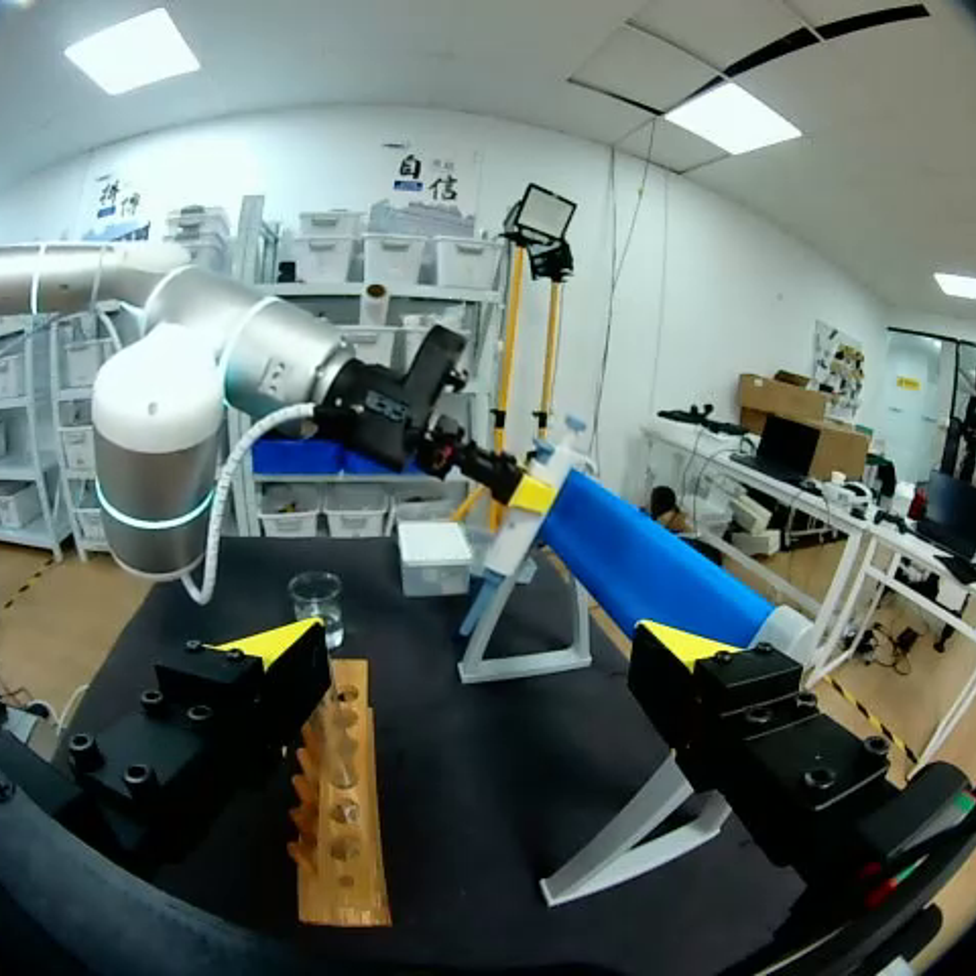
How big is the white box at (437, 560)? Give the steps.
Actual size ≈ 10.2 cm
Edges: (401, 560), (470, 560)
Apparent size = 470 − 401 = 69 px
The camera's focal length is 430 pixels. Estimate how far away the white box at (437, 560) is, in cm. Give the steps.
Depth = focal length × actual size / apparent size = 430 × 10.2 / 69 = 63.6 cm
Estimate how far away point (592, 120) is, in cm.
184.2
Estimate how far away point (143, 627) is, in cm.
43.4
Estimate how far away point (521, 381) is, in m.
2.444
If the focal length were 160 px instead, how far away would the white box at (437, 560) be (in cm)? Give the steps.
Depth = focal length × actual size / apparent size = 160 × 10.2 / 69 = 23.7 cm
